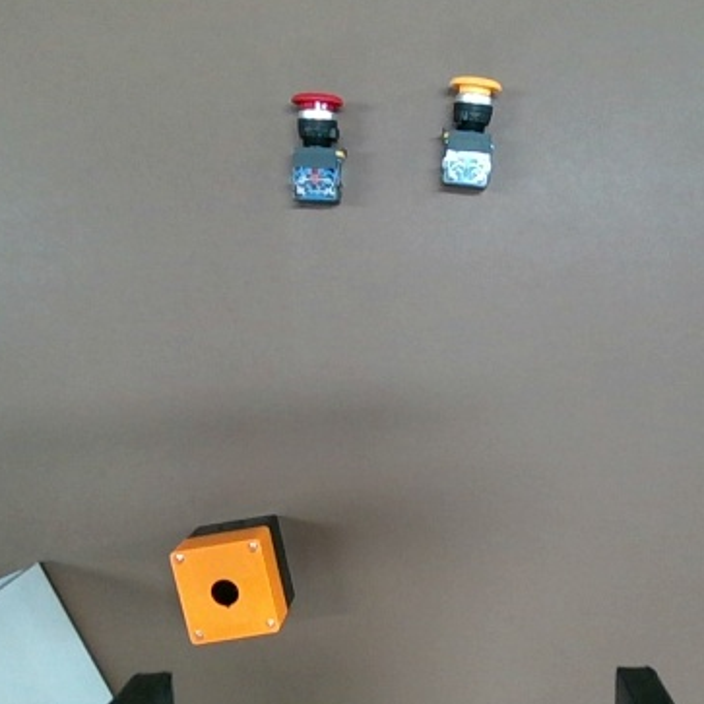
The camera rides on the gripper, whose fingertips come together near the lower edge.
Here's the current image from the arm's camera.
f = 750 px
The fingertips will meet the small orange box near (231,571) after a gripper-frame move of 14.9 centimeters left, 11.1 centimeters down and 40.3 centimeters forward.
